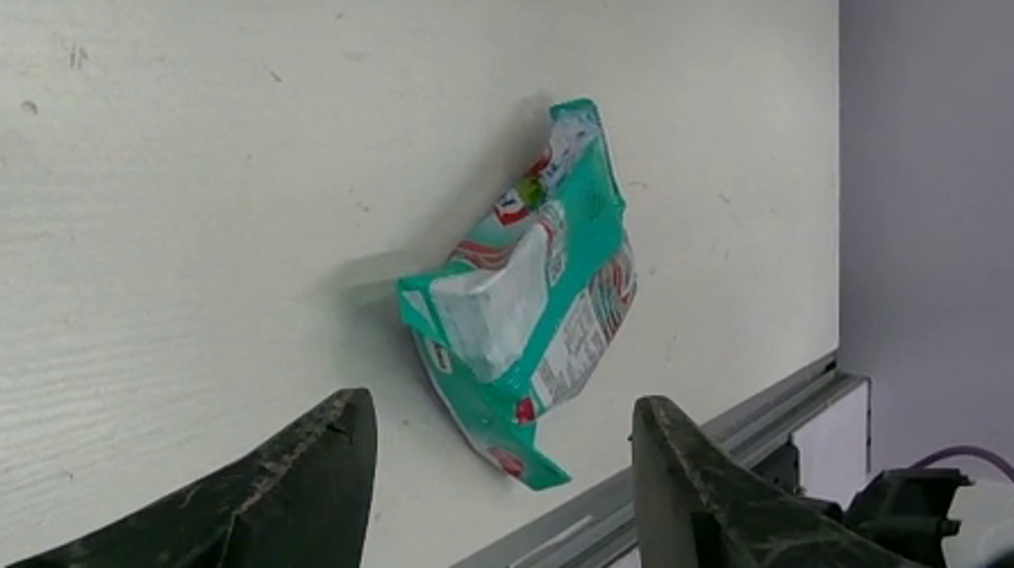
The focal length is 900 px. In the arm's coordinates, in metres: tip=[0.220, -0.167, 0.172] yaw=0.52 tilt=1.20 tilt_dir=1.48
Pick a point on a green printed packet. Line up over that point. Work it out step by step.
Green printed packet: at (517, 316)
Spot straight below the gripper: (36, 366)
Error right in the picture ≈ 0.171 m
Error up in the picture ≈ 0.011 m
Picture right, in the arm's axes = (cos(yaw), sin(yaw)) = (cos(0.52), sin(0.52)) = (0.868, 0.497)
Picture up, in the arm's axes = (-sin(yaw), cos(yaw)) = (-0.497, 0.868)
Move = error right · picture right + error up · picture up = 0.171 · (0.868, 0.497) + 0.011 · (-0.497, 0.868) = (0.143, 0.095) m
Goal = tip + move = (0.220, -0.167) + (0.143, 0.095) = (0.363, -0.072) m
Distance to move = √(0.143² + 0.095²) = 0.172 m
Lined up already (within 0.02 m)? 0.172 ≥ 0.02, so no
